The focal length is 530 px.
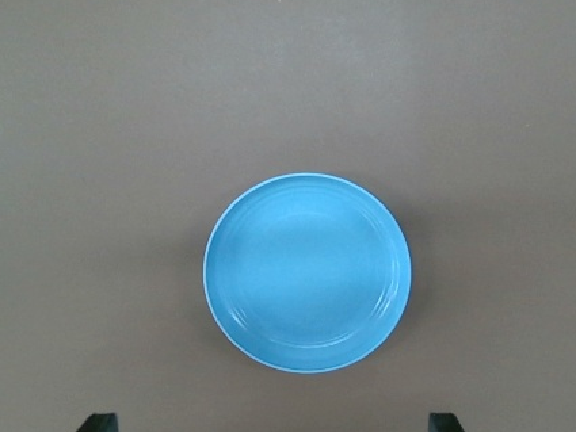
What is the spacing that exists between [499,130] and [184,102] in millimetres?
298

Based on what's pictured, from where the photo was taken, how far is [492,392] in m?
0.53

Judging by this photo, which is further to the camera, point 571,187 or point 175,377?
point 175,377

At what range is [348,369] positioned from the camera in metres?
0.54

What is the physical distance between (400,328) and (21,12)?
0.47m

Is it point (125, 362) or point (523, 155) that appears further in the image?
point (125, 362)

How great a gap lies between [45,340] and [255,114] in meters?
0.32

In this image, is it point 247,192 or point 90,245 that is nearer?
point 247,192

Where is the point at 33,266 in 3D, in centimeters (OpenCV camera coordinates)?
(-25.5, 5.0, 53.2)

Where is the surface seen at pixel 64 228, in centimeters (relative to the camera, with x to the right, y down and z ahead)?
(-22.0, 1.2, 52.4)

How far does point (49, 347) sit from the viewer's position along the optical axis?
545 mm

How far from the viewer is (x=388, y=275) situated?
1.662ft

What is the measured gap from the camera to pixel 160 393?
0.55 meters

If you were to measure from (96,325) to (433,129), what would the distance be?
38.7 centimetres

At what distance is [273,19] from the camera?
48.5cm

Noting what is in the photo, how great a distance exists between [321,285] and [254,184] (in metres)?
0.12

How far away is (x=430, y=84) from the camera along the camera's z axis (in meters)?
0.49

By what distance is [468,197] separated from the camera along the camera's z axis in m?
0.50

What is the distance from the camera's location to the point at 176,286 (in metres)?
0.53

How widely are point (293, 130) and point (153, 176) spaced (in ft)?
0.47

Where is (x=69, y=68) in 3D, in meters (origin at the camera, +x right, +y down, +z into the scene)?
(-0.204, -0.138, 0.499)
